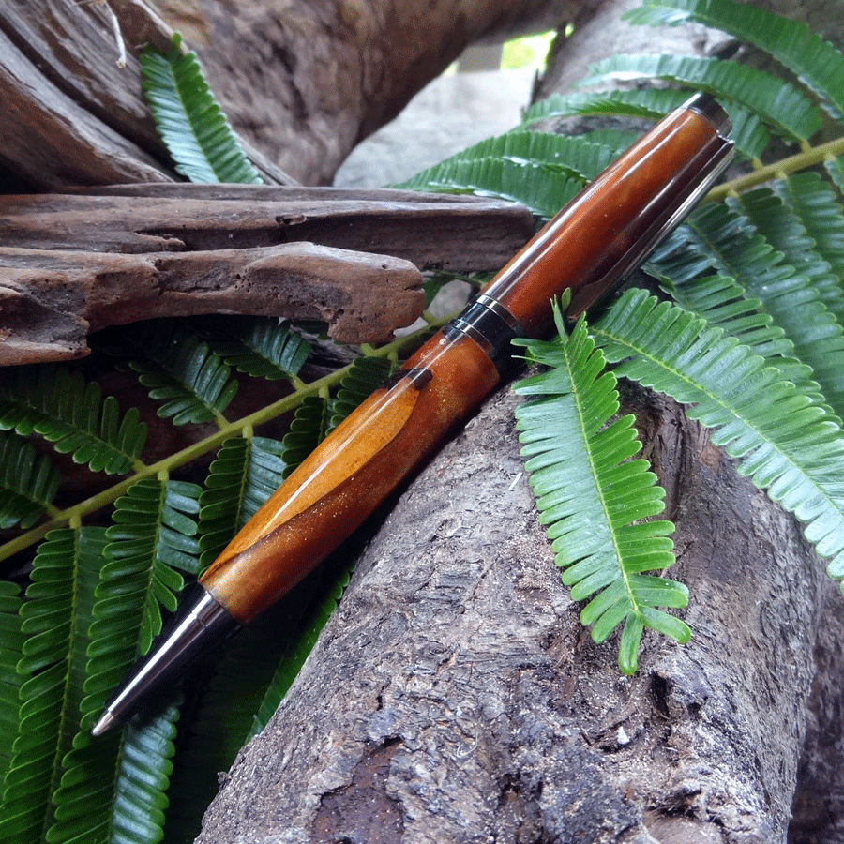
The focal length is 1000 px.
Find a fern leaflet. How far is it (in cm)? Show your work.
Position in the image: (596, 495)
Endpoints: (557, 312), (633, 670)
Size in the image = sqrt((633 - 557)^2 + (670 - 312)^2) = 366 px
Physical size ≈ 5.0 cm
Depth = focal length * physical size / size in the image = 1000 * 5.0 / 366 = 13.7 cm
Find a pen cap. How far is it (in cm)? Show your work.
Position in the image: (616, 218)
Endpoints: (513, 315), (725, 114)
Size in the image = sqrt((725 - 513)^2 + (315 - 114)^2) = 292 px
Physical size ≈ 4.8 cm
Depth = focal length * physical size / size in the image = 1000 * 4.8 / 292 = 16.4 cm
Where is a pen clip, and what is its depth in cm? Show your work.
Position in the image: (654, 233)
Endpoints: (569, 323), (732, 146)
Size in the image = sqrt((732 - 569)^2 + (323 - 146)^2) = 241 px
Physical size ≈ 4.0 cm
Depth = focal length * physical size / size in the image = 1000 * 4.0 / 241 = 16.6 cm
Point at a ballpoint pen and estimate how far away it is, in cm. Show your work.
Position in the image: (444, 384)
Endpoints: (97, 722), (725, 113)
Size in the image = sqrt((725 - 97)^2 + (722 - 113)^2) = 875 px
Physical size ≈ 13.9 cm
Depth = focal length * physical size / size in the image = 1000 * 13.9 / 875 = 15.9 cm
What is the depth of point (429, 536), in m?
0.145
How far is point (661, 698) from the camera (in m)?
0.129
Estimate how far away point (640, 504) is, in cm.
13.2
